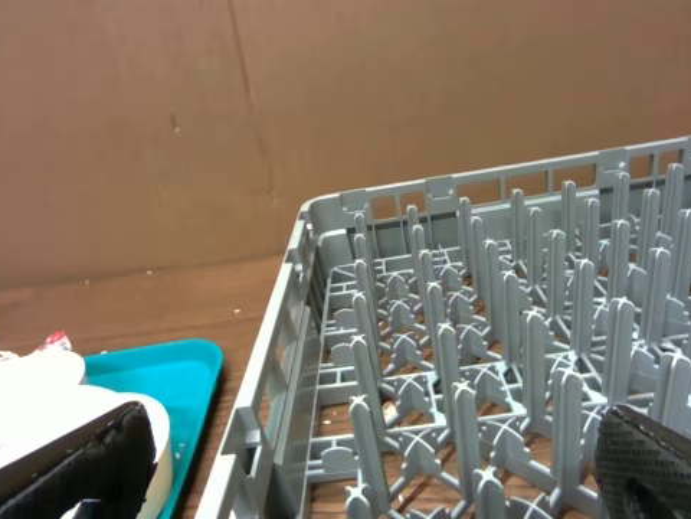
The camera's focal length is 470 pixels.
Please report the distance between the lens and pixel 557,273. Answer: 38.6 cm
Could you estimate how far pixel 203,387 is from the camera? Answer: 42.3 cm
Pixel 203,166 nearer to the lens than pixel 608,91? Answer: no
Can you measure pixel 461,144 to pixel 203,387? Answer: 40.2 cm
Tell me the distance from the camera to pixel 537,130. Answer: 55.7 cm
Could you work out the distance between pixel 203,166 and pixel 537,130? Answer: 42.4 cm
